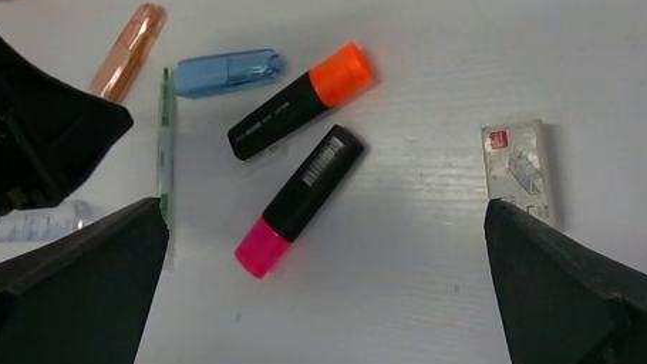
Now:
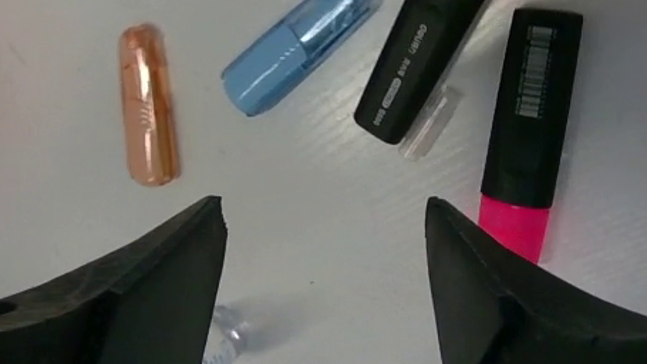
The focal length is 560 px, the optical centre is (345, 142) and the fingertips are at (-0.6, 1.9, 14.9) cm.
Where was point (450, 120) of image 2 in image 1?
[273, 165]
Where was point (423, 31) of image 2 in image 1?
[285, 106]
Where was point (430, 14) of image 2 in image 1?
[294, 99]
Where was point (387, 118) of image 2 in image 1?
[243, 141]
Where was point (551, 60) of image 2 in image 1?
[333, 159]
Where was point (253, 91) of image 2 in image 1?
[188, 82]
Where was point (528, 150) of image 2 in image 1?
[297, 203]
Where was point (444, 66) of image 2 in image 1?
[288, 132]
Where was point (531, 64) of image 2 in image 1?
[323, 156]
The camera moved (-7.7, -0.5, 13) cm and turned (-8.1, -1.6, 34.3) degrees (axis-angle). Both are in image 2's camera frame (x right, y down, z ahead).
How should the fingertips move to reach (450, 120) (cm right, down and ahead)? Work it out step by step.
Same point in image 1: (273, 165)
Lens distortion: small
With the camera's turn undone = (273, 165) rotated by (8.1, 1.6, -34.3) degrees = (290, 122)
Parallax in x = 290 − 450 = -160 px
Pixels from centre = 290 − 345 = -55 px
Depth = (focal length × move right − pixels from centre × move ahead) / parallax = (560 × (-7.7) − (-55) × 13) / (-160) = (-4312 − (-715)) / (-160) = -3597 / (-160) = 22.5 cm
Right of the camera = (x − centre x) × depth / focal length = (450 − 345) × 22.5 / 560 = 4.2 cm
Down from the camera = (y − centre y) × depth / focal length = (120 − 142) × 22.5 / 560 = -0.9 cm
Offset = (right, down, depth) − fingertips = (4.2, -0.9, 22.5) − (-0.6, 1.9, 14.9) = (4.8, -2.8, 7.6) cm
Between the fingers? no
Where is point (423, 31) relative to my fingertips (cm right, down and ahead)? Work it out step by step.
Same point in image 1: (285, 106)
Lens distortion: small
With the camera's turn undone = (285, 106) rotated by (8.1, 1.6, -34.3) degrees = (266, 67)
Parallax in x = 266 − 423 = -157 px
Pixels from centre = 266 − 345 = -79 px
Depth = (focal length × move right − pixels from centre × move ahead) / parallax = (560 × (-7.7) − (-79) × 13) / (-157) = (-4312 − (-1027)) / (-157) = -3285 / (-157) = 20.9 cm
Right of the camera = (x − centre x) × depth / focal length = (423 − 345) × 20.9 / 560 = 2.9 cm
Down from the camera = (y − centre y) × depth / focal length = (31 − 142) × 20.9 / 560 = -4.1 cm
Offset = (right, down, depth) − fingertips = (2.9, -4.1, 20.9) − (-0.6, 1.9, 14.9) = (3.5, -6.0, 6.0) cm
Between the fingers? no
